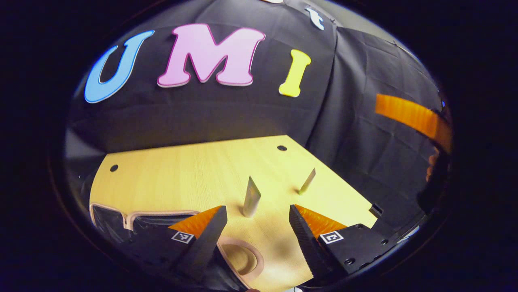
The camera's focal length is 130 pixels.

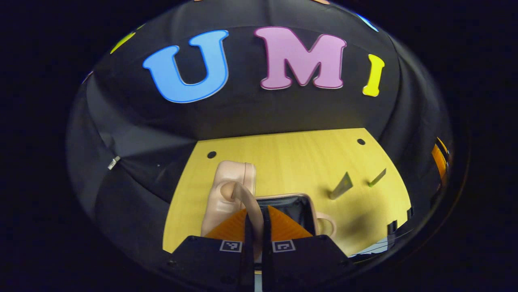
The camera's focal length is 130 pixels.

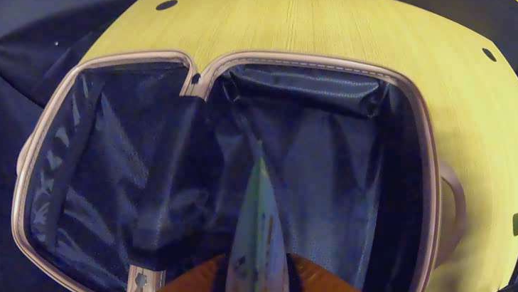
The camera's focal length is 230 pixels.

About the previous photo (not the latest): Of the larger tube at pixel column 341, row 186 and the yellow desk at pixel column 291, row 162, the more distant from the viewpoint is the yellow desk.
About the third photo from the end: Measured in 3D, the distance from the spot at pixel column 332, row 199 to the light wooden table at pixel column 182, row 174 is 568 millimeters.
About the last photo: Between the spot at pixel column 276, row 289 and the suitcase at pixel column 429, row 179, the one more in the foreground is the spot at pixel column 276, row 289.
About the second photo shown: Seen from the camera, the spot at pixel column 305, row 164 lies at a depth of 559 millimeters.
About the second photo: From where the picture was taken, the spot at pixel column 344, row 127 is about 684 millimeters away.
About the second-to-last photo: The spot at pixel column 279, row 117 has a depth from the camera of 608 millimeters.
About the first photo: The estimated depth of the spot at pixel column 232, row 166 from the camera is 503 millimeters.
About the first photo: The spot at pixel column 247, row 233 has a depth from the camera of 268 millimeters.
